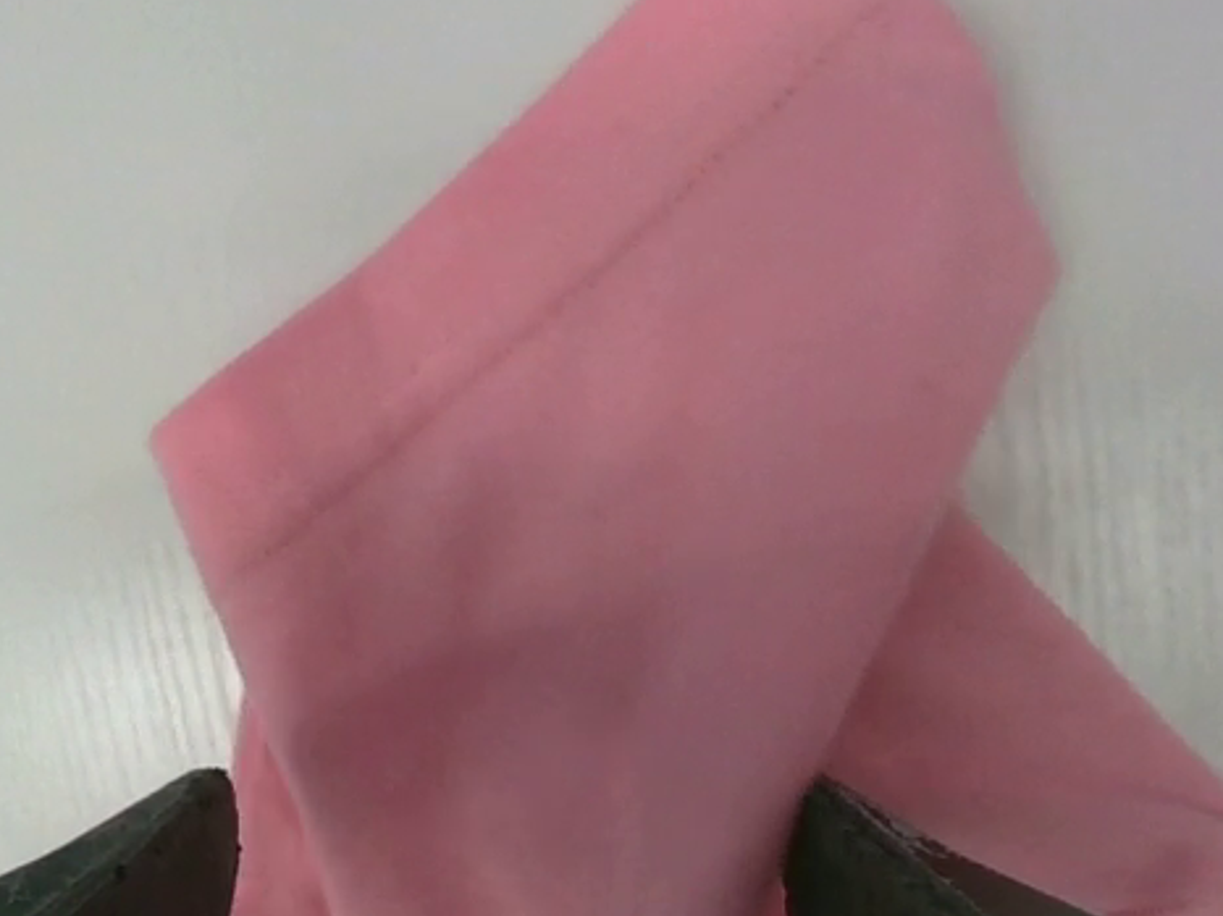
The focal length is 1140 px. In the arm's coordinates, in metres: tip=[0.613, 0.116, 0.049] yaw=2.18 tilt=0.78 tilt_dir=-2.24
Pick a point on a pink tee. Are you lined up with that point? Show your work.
Pink tee: pixel (594, 615)
Where the gripper would land if lowered straight down: (530, 784)
Offset right in the picture ≈ 0.009 m
Offset up in the picture ≈ 0.024 m
Picture right, in the arm's axes = (cos(yaw), sin(yaw)) = (cos(2.18), sin(2.18)) = (-0.572, 0.820)
Picture up, in the arm's axes = (-sin(yaw), cos(yaw)) = (-0.820, -0.572)
Move = offset right × picture right + offset up × picture up = 0.009 × (-0.572, 0.820) + 0.024 × (-0.820, -0.572) = (-0.025, -0.006) m
Target = tip + move = (0.613, 0.116) + (-0.025, -0.006) = (0.588, 0.110) m
Distance to move = √((-0.025)² + (-0.006)²) = 0.026 m
Lined up (within 0.02 m)? 0.026 ≥ 0.02, so no
